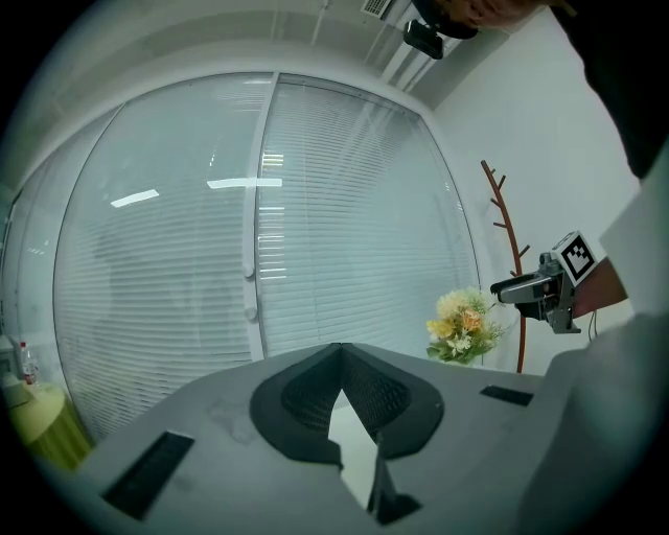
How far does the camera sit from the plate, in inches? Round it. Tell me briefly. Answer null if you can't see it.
null
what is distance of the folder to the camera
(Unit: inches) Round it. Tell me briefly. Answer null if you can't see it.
null
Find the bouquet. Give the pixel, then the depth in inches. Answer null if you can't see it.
[462, 325], 7 in
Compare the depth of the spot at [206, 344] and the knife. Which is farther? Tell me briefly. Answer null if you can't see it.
null
